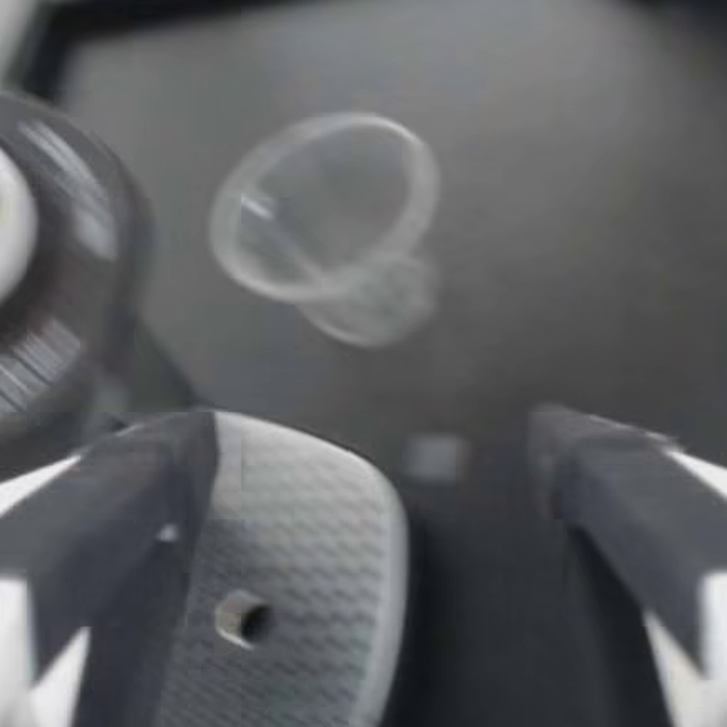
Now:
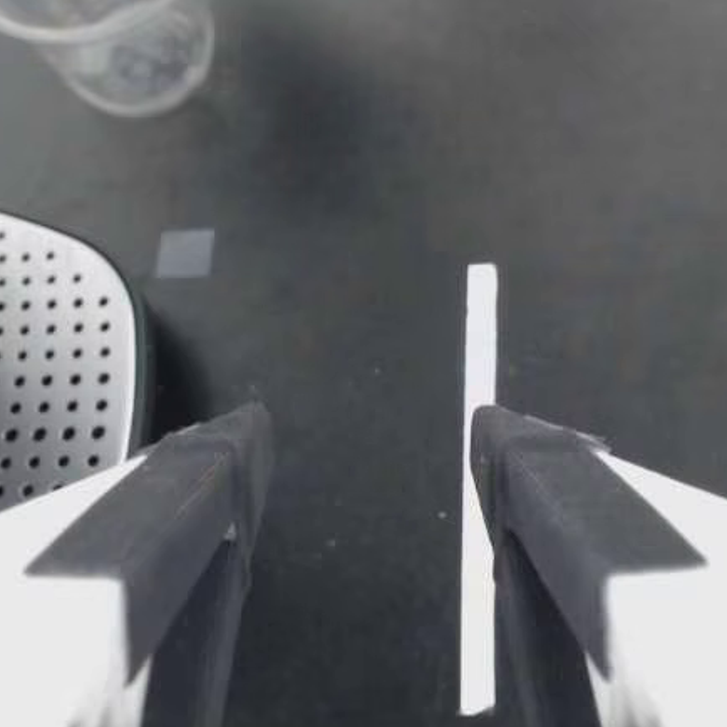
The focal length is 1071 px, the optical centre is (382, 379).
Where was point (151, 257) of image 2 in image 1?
[403, 461]
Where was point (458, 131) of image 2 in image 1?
[665, 347]
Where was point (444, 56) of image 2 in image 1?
[650, 280]
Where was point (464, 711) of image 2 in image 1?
out of view
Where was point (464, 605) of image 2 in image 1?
out of view
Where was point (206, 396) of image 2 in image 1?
[455, 583]
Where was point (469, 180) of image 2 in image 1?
[678, 390]
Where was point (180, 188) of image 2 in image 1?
[425, 400]
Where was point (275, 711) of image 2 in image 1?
out of view
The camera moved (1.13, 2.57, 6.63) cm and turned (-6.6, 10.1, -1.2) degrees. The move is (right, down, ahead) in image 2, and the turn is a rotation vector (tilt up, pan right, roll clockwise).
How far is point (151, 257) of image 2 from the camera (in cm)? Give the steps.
Match in image 1: (403, 461)
Lens distortion: small
Corrected for the turn = (403, 461) rotated by (6.6, -10.1, 1.2) degrees = (212, 336)
Parallax in y = 336 - 257 = 79 px
Pixels from centre = 336 - 379 = -43 px
Depth = (focal length * move down - pixels from centre * move ahead) / parallax = (1071 * 2.57 - (-43) * 6.63) / 79 = (2752.47 - (-285.09)) / 79 = 3037.56 / 79 = 38.5 cm
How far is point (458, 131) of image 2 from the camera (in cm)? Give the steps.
Match in image 1: (665, 347)
Lens distortion: small
Corrected for the turn = (665, 347) rotated by (6.6, -10.1, 1.2) degrees = (474, 229)
Parallax in y = 229 - 131 = 98 px
Pixels from centre = 229 - 379 = -150 px
Depth = (focal length * move down - pixels from centre * move ahead) / parallax = (1071 * 2.57 - (-150) * 6.63) / 98 = (2752.47 - (-994.5)) / 98 = 3746.97 / 98 = 38.2 cm
